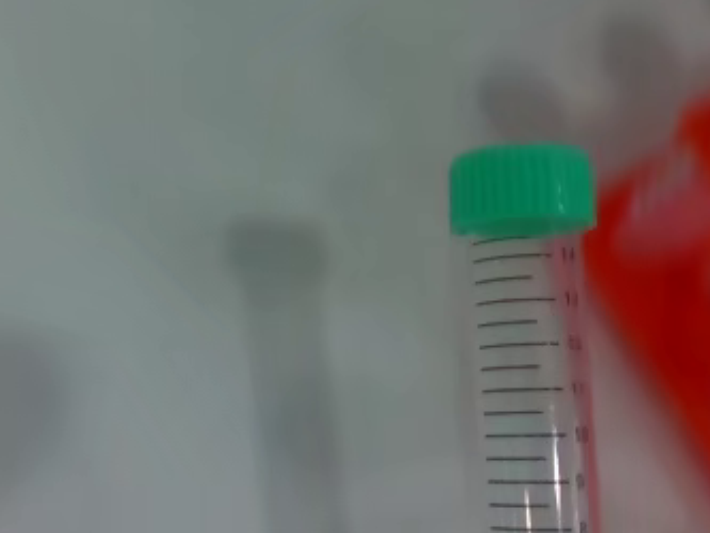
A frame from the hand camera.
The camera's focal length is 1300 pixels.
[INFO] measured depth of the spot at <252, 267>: 26 centimeters
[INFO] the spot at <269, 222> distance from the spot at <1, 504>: 8 centimeters
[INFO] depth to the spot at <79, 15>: 26 centimeters
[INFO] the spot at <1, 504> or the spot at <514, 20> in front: the spot at <1, 504>
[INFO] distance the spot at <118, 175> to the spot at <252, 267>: 3 centimeters
